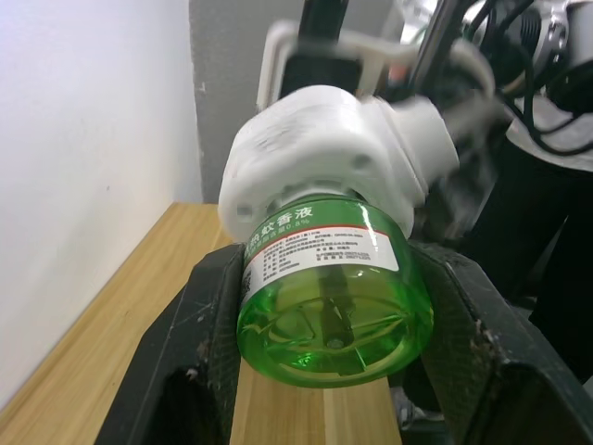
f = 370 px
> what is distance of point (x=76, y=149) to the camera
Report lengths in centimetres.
Roughly 34.5 centimetres.
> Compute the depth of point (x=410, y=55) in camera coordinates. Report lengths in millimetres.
Roughly 168 millimetres.
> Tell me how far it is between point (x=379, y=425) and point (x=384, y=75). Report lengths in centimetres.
Roughly 24.2 centimetres.
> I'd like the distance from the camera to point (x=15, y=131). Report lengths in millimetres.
Roughly 272 millimetres.
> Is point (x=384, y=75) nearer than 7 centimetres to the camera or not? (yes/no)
No.
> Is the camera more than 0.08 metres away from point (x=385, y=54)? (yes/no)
Yes.
